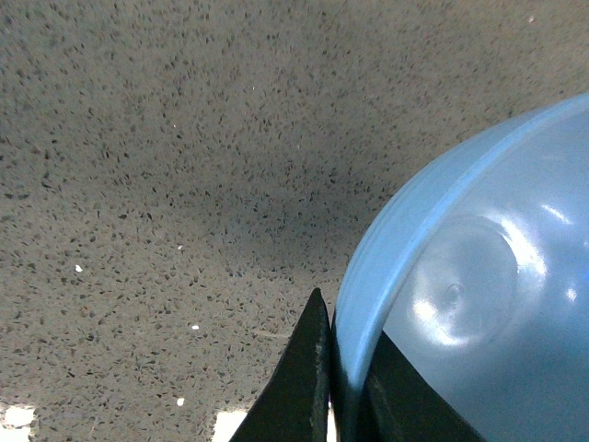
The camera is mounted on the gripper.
Let me know the depth of the spot at (468,253). Use a full sentence. Measured from the camera, the spot at (468,253) is 0.141 m away.
Give me the range from the camera to the spot at (151,97). Use a full sentence. In this image, the depth of the spot at (151,97) is roughly 0.172 m.
What is the direct line distance between the spot at (468,253) and the spot at (382,366)? Use a full sentence. The distance from the spot at (468,253) to the spot at (382,366) is 0.088 m.
Distance from camera to the spot at (382,366): does it exceed 0.11 m? no
